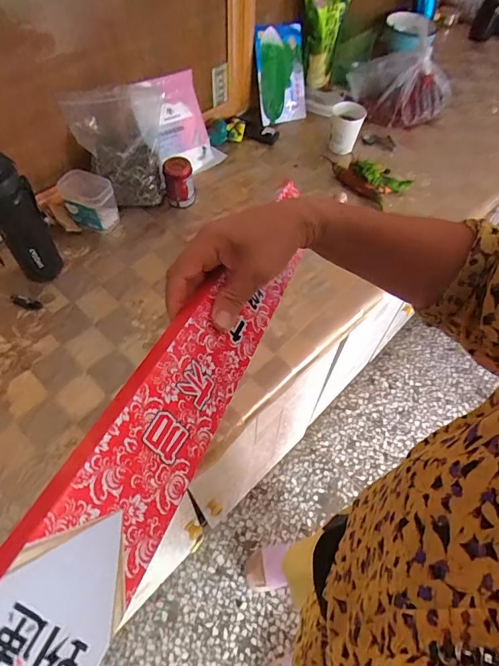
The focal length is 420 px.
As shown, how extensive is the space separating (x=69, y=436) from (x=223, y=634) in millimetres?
796

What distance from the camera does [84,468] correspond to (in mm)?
216

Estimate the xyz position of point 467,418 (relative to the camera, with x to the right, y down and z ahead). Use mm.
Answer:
(171, 67, 327)

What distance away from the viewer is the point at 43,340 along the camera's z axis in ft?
2.074

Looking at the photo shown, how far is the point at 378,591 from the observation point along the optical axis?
26.7 centimetres

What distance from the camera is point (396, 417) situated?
138.3cm

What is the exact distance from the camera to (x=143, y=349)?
2.091 ft

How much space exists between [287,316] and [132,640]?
92.4cm

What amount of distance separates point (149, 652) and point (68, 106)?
1.189 metres

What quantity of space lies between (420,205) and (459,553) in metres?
0.804

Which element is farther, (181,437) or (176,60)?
(176,60)

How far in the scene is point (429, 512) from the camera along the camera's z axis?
0.241m

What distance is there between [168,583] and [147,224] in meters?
0.906

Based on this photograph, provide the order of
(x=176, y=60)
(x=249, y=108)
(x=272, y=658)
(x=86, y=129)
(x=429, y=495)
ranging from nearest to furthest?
1. (x=429, y=495)
2. (x=86, y=129)
3. (x=176, y=60)
4. (x=249, y=108)
5. (x=272, y=658)

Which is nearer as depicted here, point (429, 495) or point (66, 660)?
point (66, 660)

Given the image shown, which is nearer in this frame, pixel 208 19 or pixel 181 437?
pixel 181 437

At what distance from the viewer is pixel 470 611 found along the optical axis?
0.651ft

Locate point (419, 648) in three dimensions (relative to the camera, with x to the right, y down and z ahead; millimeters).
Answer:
(90, 167, 220)

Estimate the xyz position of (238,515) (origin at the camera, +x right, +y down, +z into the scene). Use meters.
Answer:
(-0.031, 0.520, 1.185)

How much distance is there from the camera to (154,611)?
1.053 metres

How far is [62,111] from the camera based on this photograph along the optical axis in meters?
0.649

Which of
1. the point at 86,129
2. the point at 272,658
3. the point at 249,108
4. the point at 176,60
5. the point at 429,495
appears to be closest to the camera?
the point at 429,495

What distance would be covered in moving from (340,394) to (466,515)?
1.205 metres
